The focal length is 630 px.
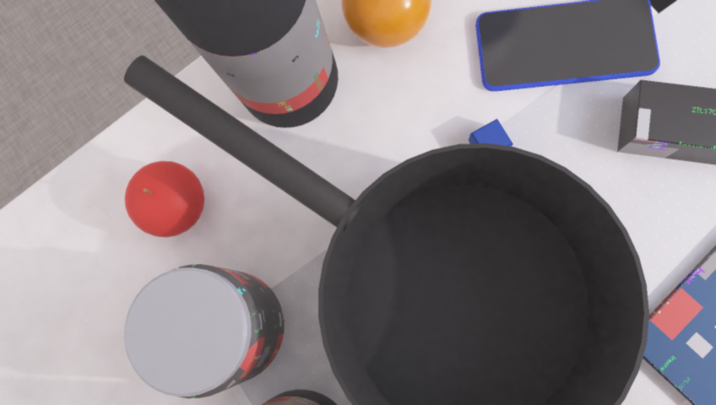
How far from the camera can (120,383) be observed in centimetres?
51.1

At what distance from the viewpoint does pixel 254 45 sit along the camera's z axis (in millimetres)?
372

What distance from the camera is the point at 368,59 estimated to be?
1.763ft

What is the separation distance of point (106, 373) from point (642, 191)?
18.04 inches

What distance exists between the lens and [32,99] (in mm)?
1300

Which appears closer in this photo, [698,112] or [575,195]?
[575,195]

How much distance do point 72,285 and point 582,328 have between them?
16.44 inches

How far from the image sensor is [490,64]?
517mm

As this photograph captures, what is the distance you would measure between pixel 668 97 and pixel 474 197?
0.16 m

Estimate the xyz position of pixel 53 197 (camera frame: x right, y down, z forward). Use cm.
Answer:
(-26.4, -0.5, 54.3)

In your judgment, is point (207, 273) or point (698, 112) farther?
point (698, 112)

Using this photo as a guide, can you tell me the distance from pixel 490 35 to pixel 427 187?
0.464ft

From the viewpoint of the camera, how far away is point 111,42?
130.5 cm

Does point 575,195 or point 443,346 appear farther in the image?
point 443,346

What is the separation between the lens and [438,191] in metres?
0.51

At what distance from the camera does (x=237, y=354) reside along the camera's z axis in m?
0.40

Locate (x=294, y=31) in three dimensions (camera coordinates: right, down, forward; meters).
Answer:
(-0.039, -0.106, 0.387)
